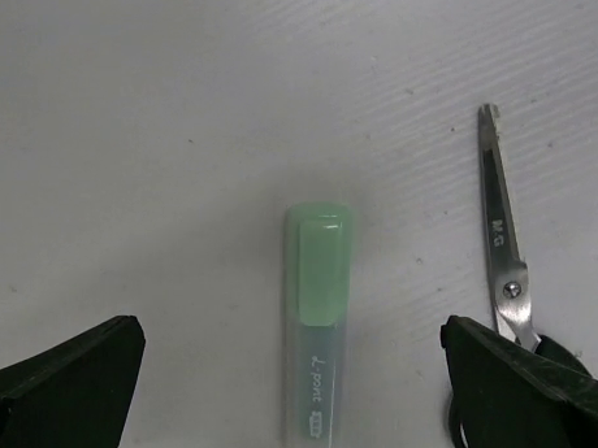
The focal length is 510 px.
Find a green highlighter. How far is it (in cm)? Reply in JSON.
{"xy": [317, 227], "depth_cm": 18.3}
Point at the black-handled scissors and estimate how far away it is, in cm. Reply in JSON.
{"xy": [508, 282], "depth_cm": 20.0}
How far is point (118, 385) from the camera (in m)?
0.134
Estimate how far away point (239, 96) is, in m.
0.180
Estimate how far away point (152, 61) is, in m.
0.177
